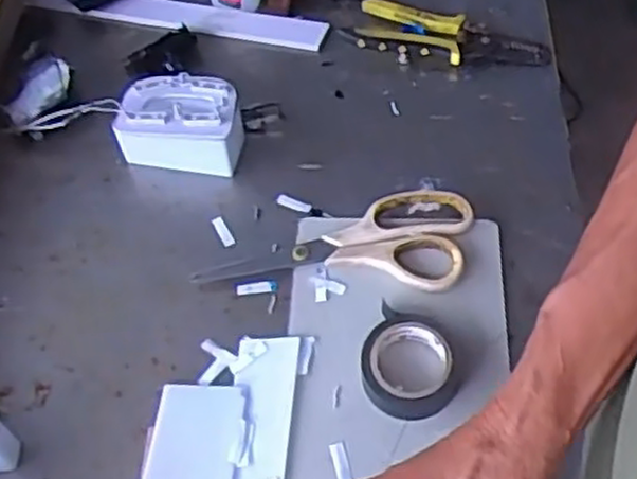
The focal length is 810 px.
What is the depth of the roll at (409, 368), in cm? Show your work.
Edge pixels: (409, 314), (409, 420)
Real span ~ 6.4 cm
Span in the image = 420 - 314 = 106 px
Distance = focal length * real span / span in the image = 810 * 6.4 / 106 = 48.9 cm
